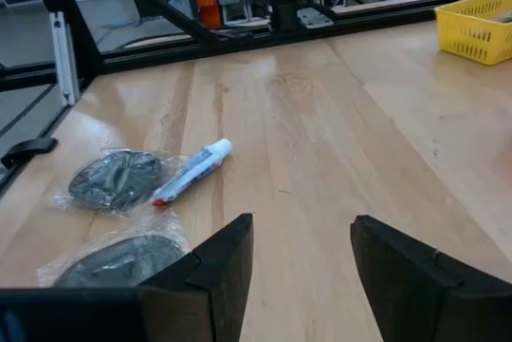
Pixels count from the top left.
**Question:** Is the white tube less than 400 millimetres from where the fingers end? Answer in JSON.
**Answer:** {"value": true}

